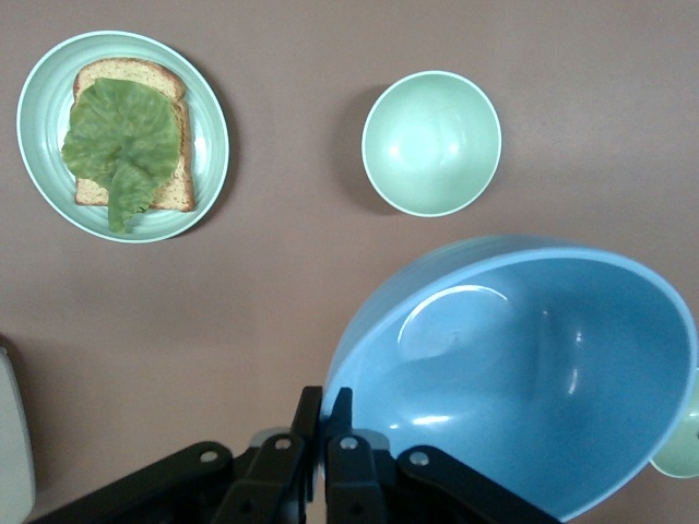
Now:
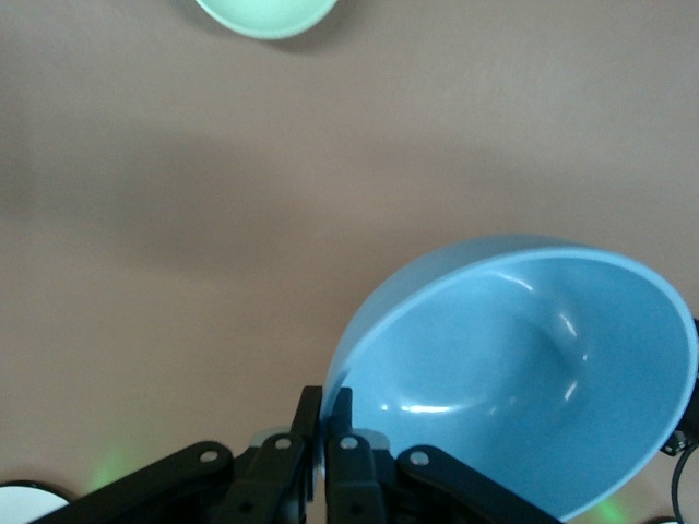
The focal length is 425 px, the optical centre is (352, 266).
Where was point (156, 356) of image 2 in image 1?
hidden
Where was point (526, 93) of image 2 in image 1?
[646, 190]
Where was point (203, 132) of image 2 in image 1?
hidden
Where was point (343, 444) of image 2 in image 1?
on the gripper
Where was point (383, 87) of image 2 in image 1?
[525, 218]
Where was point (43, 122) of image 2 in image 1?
[265, 311]
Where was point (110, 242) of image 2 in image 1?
hidden
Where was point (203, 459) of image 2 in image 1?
on the gripper
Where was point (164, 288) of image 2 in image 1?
hidden
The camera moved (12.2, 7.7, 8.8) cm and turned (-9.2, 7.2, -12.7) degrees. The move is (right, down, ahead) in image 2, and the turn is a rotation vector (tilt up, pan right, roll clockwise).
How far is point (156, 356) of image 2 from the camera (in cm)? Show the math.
Match in image 1: hidden, so can't triangulate
Estimated depth: about 49.7 cm
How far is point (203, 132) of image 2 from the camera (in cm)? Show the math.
Match in image 1: hidden, so can't triangulate
Estimated depth: about 40.2 cm
